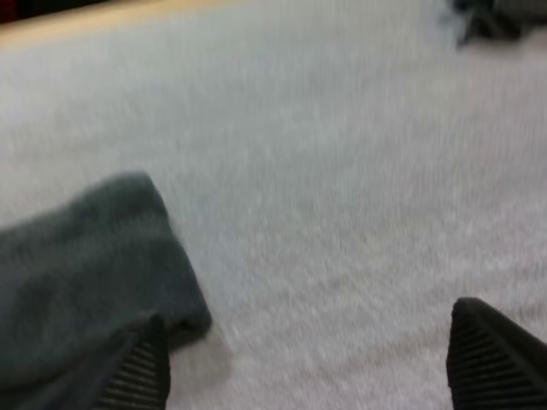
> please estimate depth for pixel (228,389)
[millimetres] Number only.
317
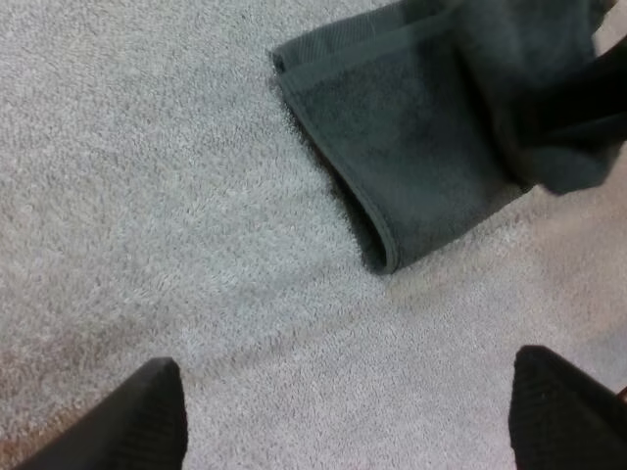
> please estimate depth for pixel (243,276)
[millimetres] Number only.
292
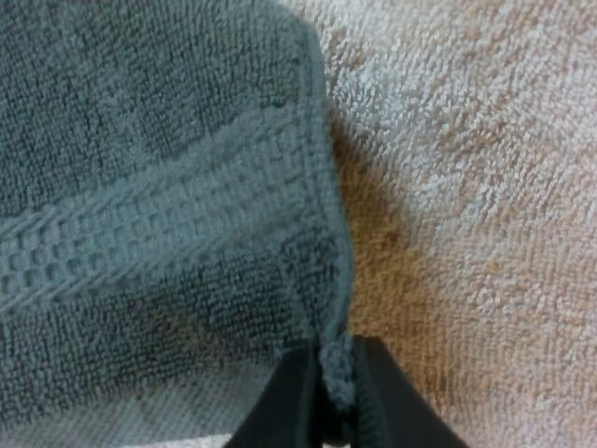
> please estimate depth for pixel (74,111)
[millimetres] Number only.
155
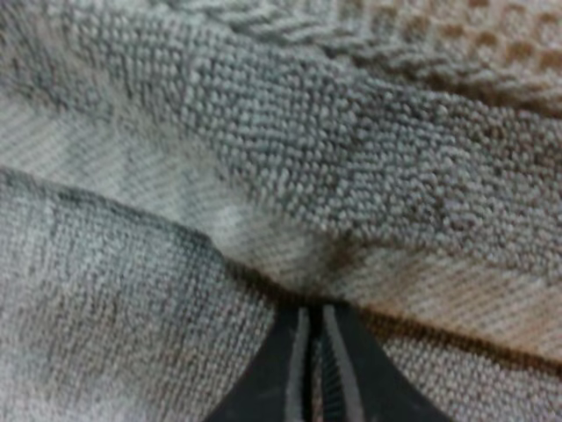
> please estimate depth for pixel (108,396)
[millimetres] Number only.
139
